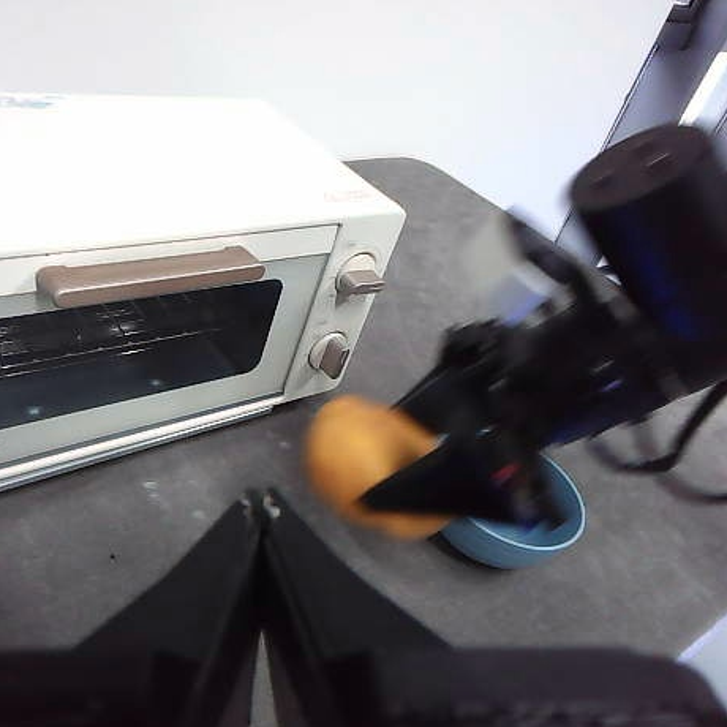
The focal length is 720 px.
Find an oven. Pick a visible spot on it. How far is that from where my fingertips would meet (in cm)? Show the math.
Where the fingertips would meet: at (265, 540), depth ≈ 12.3 cm
Oven: at (92, 288), depth ≈ 38.5 cm
Forward = object depth - fingertip depth = 38.5 - 12.3 = 26.2 cm
Right of the fingertips ≈ -9.1 cm
Down from the fingertips ≈ -7.3 cm
Distance = sqrt(forward^2 + right^2 + down^2) = sqrt(26.2^2 + (-9.1)^2 + (-7.3)^2) = 28.7 cm
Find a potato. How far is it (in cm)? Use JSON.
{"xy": [362, 460], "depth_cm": 41.0}
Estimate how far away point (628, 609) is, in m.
0.559
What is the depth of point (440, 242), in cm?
101.9
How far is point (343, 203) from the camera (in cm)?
51.7
